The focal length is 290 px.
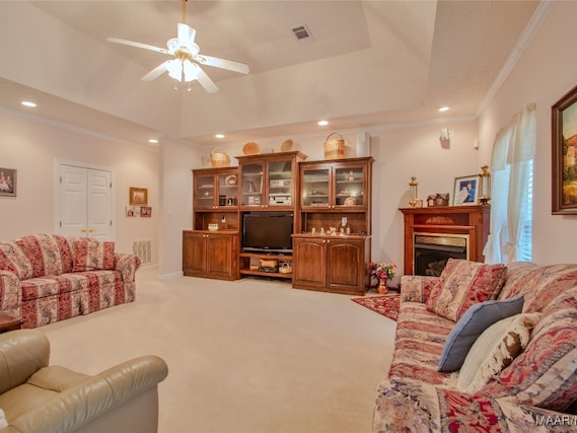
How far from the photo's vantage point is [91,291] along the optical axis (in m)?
3.56

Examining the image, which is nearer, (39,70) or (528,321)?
(528,321)

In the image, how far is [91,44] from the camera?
393 cm

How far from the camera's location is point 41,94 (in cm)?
362

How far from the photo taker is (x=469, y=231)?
152 inches

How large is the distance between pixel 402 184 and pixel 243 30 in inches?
127

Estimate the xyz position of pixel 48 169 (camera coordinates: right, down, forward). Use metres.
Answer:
(-3.95, -0.76, 4.65)

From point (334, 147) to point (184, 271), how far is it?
12.4 feet

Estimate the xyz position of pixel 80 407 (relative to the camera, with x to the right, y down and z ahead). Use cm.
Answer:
(-67, 62, 92)

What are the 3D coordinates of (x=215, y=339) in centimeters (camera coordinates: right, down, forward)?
(-72, 120, 284)

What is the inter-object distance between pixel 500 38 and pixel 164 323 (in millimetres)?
4200

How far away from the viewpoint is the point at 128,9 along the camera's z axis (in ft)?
10.9

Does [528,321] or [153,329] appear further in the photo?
[153,329]

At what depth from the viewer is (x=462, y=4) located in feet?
6.90

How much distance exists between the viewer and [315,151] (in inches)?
214

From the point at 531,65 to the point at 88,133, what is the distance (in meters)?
6.25

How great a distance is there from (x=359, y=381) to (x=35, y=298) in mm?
3389

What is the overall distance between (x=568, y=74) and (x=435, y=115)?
8.78 feet

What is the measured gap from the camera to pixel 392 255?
15.9 feet

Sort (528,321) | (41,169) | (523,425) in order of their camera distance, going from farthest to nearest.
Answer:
(41,169)
(528,321)
(523,425)

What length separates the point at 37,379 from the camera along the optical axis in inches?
52.5

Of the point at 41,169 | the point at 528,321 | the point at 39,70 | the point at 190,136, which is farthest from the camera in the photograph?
the point at 190,136

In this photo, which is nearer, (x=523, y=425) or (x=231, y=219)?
(x=523, y=425)
